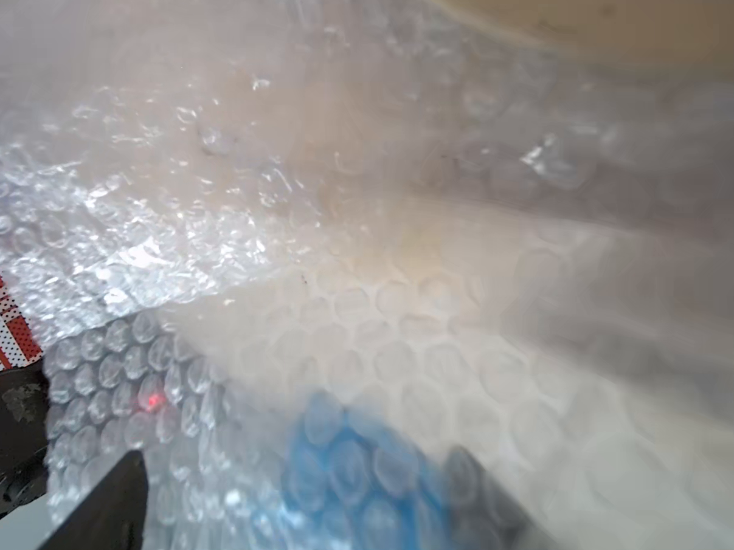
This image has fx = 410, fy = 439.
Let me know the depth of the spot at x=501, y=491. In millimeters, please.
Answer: 104 mm.
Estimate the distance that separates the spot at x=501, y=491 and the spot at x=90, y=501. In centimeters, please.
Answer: 8.7 cm.
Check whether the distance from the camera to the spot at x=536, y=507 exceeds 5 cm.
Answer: Yes.
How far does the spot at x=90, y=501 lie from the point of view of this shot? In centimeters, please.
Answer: 6.9 cm.
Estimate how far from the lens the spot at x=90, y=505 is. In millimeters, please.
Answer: 69 mm.
